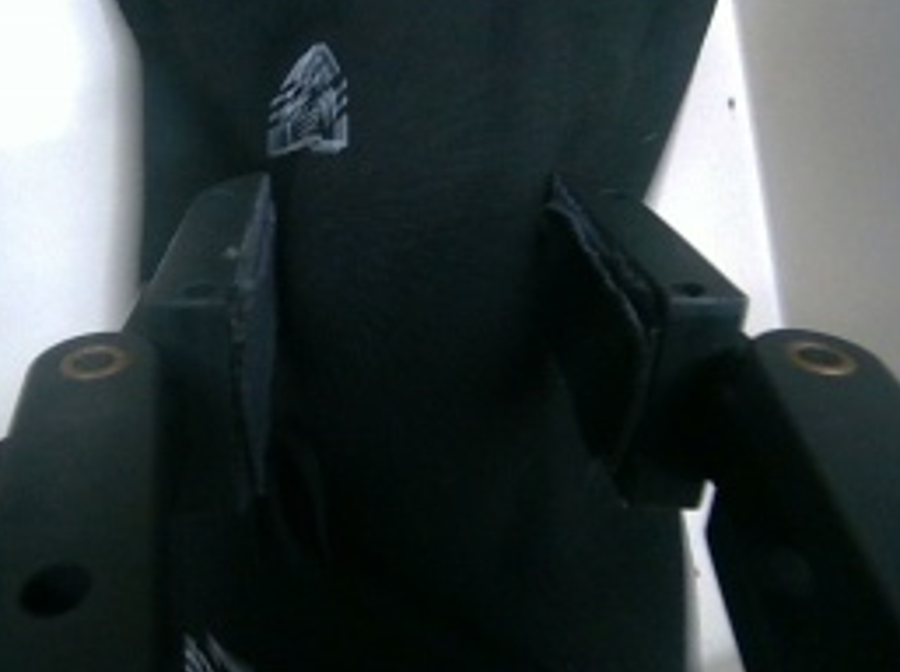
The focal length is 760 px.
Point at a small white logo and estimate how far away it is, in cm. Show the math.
Pixel: (309, 120)
Endpoints: (308, 47), (308, 152)
Size in pixels = 152 - 47 = 105 px
Physical size ≈ 1.6 cm
Depth = focal length · physical size / size in pixels = 760 · 1.6 / 105 = 11.6 cm
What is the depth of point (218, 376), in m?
0.077
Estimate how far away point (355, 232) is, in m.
0.110
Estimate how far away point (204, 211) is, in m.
0.097
